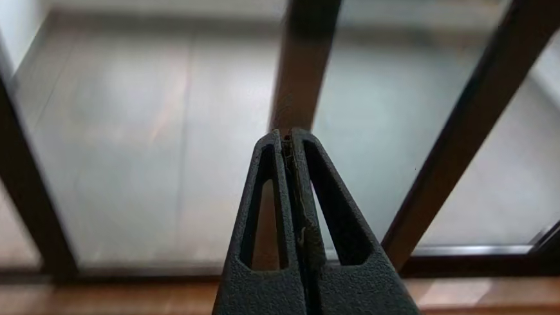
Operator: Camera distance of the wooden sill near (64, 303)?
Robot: Around 1197 mm.
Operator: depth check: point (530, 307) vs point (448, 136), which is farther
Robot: The farther one is point (530, 307).
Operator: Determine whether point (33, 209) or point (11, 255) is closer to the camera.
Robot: It's point (33, 209).
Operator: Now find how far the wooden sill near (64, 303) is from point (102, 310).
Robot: The distance is about 120 mm.
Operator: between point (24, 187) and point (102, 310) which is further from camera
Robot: Point (102, 310) is deeper.
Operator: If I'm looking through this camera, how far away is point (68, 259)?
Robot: 1070 mm.
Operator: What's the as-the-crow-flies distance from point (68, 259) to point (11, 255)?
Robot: Looks like 328 mm.
